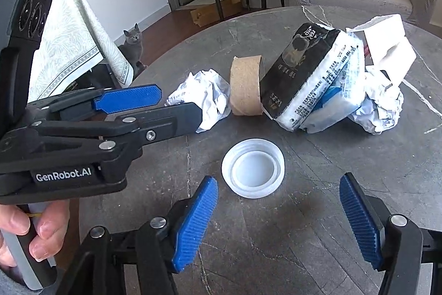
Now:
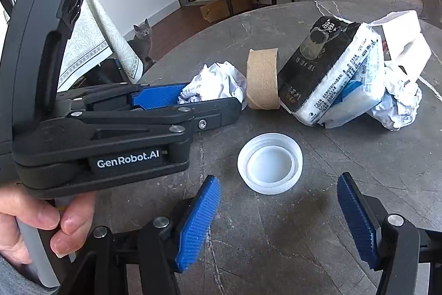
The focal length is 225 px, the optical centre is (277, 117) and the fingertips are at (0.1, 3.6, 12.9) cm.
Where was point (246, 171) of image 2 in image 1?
[230, 175]
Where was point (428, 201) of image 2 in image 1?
[411, 203]
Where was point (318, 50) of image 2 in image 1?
[299, 57]
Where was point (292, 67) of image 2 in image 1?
[274, 74]
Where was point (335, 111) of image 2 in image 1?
[316, 116]
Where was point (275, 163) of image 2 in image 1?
[258, 168]
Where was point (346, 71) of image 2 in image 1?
[325, 78]
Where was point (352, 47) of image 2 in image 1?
[332, 53]
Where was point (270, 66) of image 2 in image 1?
[253, 73]
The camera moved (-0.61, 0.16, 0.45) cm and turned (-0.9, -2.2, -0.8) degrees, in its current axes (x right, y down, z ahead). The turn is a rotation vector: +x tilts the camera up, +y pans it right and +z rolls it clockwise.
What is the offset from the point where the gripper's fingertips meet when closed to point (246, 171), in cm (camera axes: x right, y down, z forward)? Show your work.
Same point in image 1: (230, 175)
Lens distortion: small
Without the rotation = (230, 175) rotated by (0.9, 2.2, 0.8) degrees = (238, 170)
Disparity in x = 238 - 246 = -8 px, too small to triangulate
Depth by eye ≈ 13.6 cm
Right of the camera = (x - centre x) × depth / focal length = (246 - 277) × 13.6 / 225 = -1.9 cm
Down from the camera = (y - centre y) × depth / focal length = (171 - 117) × 13.6 / 225 = 3.3 cm
Offset = (right, down, depth) - fingertips = (-1.9, 3.3, 13.6) - (0.1, 3.6, 12.9) = (-2.0, -0.3, 0.7) cm
If I closed now, would that point be between the fingertips? maybe
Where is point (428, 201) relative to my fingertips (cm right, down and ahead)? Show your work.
Same point in image 1: (411, 203)
Lens distortion: too large to triangulate
Depth by eye ≈ 11.4 cm
Right of the camera ≈ 9.8 cm
Down from the camera ≈ 5.4 cm
Offset = (right, down, depth) - fingertips = (9.8, 5.4, 11.4) - (0.1, 3.6, 12.9) = (9.7, 1.8, -1.5) cm
If I closed now, would that point be between the fingertips? no
